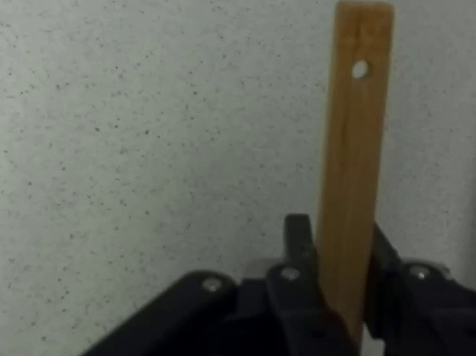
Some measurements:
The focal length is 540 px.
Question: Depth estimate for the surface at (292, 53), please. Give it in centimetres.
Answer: 35.7 centimetres

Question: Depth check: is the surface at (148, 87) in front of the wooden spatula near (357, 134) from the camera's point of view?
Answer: no

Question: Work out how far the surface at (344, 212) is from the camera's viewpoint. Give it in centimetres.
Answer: 13.4 centimetres

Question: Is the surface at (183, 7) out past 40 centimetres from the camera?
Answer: no

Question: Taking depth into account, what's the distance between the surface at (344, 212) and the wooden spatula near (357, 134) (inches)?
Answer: 0.8 inches

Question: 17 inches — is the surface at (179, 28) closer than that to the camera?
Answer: yes

